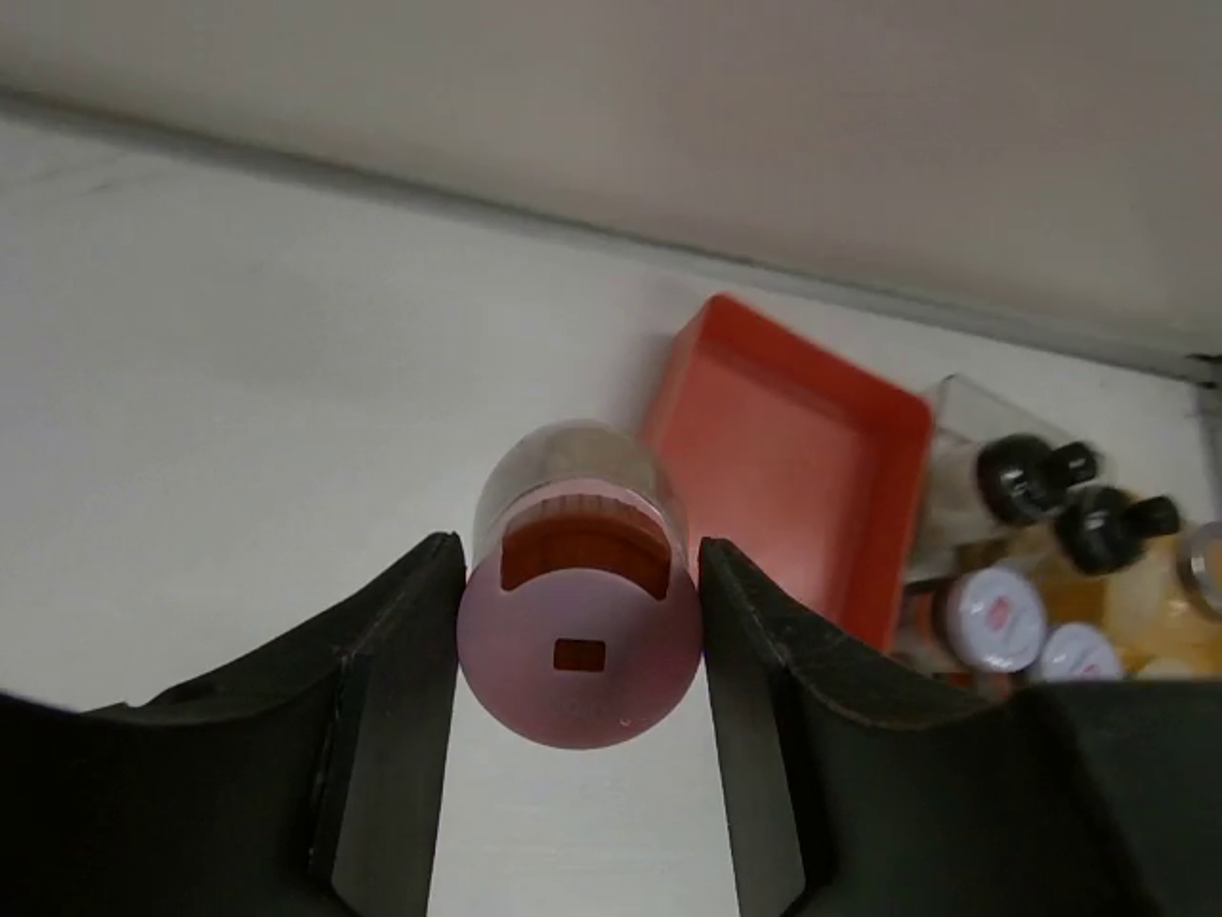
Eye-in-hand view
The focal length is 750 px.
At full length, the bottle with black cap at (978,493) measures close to 4 inches.
